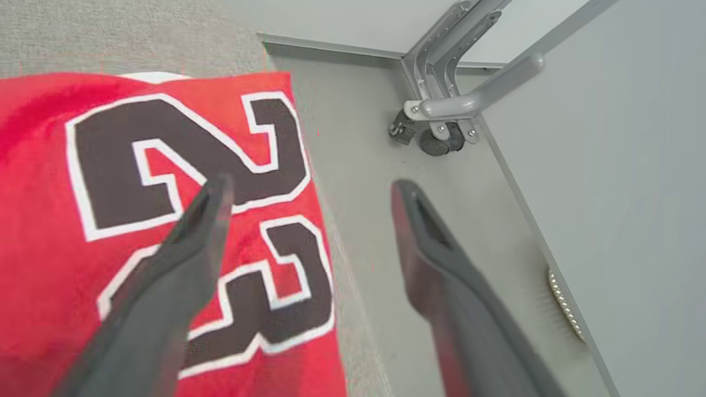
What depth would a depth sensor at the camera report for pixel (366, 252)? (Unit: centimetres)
63.9
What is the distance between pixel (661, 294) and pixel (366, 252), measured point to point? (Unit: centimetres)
39.2
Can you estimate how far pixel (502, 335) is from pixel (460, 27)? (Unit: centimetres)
80.7
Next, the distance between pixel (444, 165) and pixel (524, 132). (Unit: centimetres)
14.8
